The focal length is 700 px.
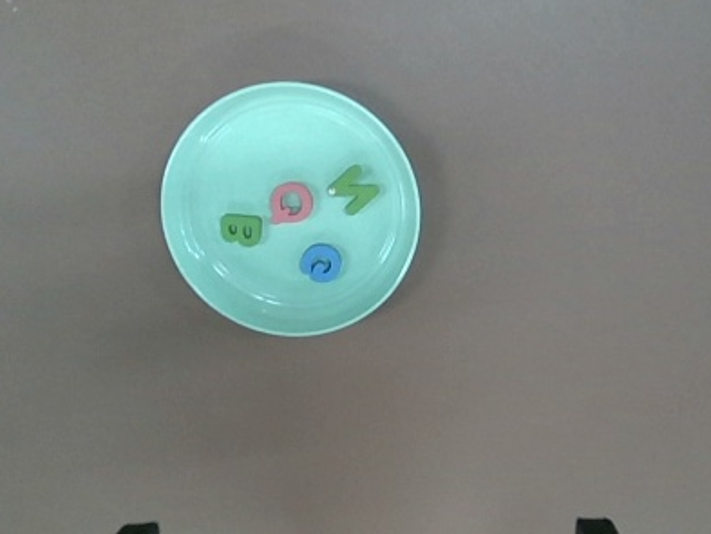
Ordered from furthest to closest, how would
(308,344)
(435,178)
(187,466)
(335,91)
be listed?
(187,466), (308,344), (435,178), (335,91)

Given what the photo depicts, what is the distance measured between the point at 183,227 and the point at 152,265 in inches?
2.01

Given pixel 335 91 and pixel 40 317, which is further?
pixel 40 317

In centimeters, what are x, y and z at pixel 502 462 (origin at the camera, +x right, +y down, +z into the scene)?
(13.2, 17.5, 61.7)

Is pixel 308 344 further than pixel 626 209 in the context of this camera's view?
Yes

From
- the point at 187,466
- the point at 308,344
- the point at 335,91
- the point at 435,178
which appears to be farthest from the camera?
the point at 187,466

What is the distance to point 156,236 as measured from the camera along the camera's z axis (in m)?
0.581

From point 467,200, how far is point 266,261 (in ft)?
0.557

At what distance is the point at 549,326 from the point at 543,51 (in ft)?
0.728

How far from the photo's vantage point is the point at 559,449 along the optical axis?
0.609 metres

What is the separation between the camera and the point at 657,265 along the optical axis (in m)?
0.556

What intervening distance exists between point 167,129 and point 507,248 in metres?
0.284

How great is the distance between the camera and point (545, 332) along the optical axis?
58.0 centimetres

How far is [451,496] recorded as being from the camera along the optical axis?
0.630 meters

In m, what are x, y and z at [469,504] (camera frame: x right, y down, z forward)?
(0.105, 0.217, 0.631)

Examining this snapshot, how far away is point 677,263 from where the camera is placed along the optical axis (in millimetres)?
554

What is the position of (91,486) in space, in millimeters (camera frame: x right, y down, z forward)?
(-239, 199, 652)

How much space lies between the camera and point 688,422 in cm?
59.3

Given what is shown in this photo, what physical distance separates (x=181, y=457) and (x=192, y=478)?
23 millimetres

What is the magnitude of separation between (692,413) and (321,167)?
385 millimetres

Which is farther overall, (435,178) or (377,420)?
(377,420)

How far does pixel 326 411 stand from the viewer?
615mm

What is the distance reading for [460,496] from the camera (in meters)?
0.630
